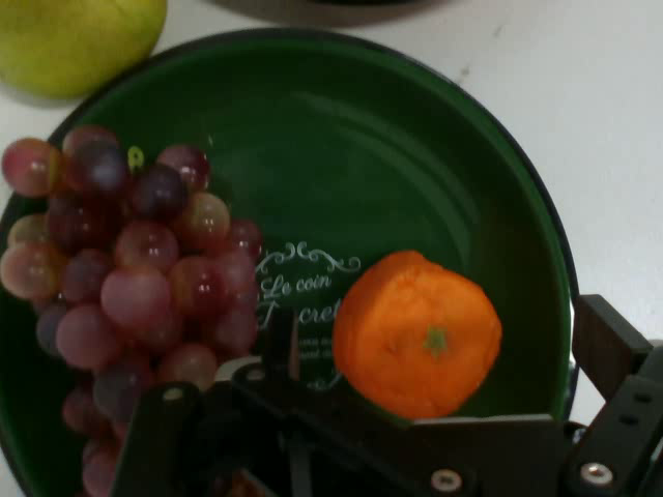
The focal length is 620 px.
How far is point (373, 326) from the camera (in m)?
0.21
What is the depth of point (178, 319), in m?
0.21
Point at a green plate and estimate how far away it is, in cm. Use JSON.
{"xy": [359, 157], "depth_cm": 25.5}
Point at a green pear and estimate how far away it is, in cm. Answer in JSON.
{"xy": [63, 47], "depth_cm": 22.8}
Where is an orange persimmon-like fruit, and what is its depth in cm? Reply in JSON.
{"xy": [418, 328], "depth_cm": 21.3}
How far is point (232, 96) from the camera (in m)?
0.25
